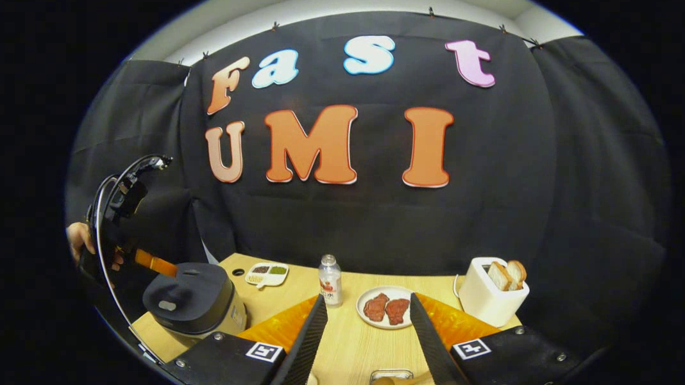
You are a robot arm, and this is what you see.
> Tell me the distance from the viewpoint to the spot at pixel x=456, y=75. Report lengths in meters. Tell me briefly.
Looking through the camera, the spot at pixel x=456, y=75 is about 0.526 meters away.
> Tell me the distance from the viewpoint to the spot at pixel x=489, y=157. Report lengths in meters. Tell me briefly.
Looking through the camera, the spot at pixel x=489, y=157 is about 0.533 meters away.
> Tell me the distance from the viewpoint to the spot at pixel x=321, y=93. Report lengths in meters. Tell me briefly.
Looking through the camera, the spot at pixel x=321, y=93 is about 0.637 meters away.
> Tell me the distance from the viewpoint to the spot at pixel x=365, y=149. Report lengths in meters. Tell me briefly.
Looking through the camera, the spot at pixel x=365, y=149 is about 0.636 meters away.
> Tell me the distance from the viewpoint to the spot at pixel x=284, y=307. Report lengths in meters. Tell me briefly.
Looking through the camera, the spot at pixel x=284, y=307 is about 0.484 meters away.
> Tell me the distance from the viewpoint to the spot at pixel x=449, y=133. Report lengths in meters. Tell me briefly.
Looking through the camera, the spot at pixel x=449, y=133 is about 0.559 meters away.
